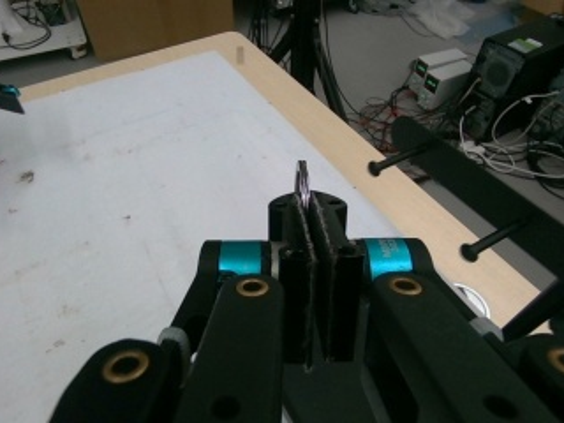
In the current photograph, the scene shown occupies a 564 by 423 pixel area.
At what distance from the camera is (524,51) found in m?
1.29

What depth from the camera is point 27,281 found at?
1.203ft

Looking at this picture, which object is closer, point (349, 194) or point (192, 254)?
point (192, 254)

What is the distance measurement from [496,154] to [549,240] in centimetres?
152.3

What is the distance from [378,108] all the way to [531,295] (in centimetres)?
143.1

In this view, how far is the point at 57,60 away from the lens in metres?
1.93

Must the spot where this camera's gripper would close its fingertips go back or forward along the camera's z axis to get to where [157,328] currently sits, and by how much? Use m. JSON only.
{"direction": "forward", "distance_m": 0.227}

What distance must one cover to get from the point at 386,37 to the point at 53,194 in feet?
7.07

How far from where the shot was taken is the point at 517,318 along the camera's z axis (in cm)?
23.3

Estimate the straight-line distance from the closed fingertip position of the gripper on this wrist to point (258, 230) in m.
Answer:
0.30

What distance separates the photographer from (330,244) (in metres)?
0.09

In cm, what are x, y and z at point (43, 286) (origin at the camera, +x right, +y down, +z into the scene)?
(-23.4, 7.4, 36.3)

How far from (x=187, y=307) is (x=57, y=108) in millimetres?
598

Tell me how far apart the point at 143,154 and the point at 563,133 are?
1589 millimetres

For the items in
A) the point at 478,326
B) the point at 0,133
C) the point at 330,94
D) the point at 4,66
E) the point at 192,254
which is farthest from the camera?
the point at 4,66

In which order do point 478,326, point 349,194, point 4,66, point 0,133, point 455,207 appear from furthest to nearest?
1. point 4,66
2. point 455,207
3. point 0,133
4. point 349,194
5. point 478,326

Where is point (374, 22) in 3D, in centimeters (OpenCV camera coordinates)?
(54.9, -113.2, 230.2)

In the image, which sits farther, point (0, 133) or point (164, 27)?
point (164, 27)

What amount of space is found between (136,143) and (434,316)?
19.91 inches

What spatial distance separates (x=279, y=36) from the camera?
2.15 metres

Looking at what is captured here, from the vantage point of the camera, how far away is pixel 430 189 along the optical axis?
55.68 inches

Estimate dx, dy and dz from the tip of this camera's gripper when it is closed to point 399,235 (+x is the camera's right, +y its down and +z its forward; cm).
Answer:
(12.1, 1.9, 30.2)

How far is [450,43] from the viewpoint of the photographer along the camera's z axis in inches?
83.48

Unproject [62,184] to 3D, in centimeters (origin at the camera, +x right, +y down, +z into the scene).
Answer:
(-26.7, -3.3, 45.3)

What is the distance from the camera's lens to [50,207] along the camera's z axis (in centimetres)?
42.9

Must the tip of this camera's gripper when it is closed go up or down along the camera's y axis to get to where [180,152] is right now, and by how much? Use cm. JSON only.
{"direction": "up", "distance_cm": 8.3}
